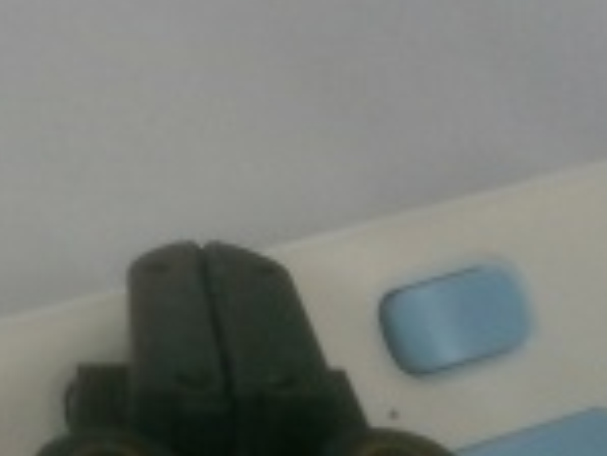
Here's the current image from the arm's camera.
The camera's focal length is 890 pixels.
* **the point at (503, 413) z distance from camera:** 11.9 centimeters
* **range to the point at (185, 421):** 7.5 centimeters
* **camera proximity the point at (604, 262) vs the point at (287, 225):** the point at (604, 262)
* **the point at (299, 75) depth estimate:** 15.8 centimeters
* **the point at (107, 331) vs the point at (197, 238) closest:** the point at (107, 331)
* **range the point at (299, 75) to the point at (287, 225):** 2.7 centimeters
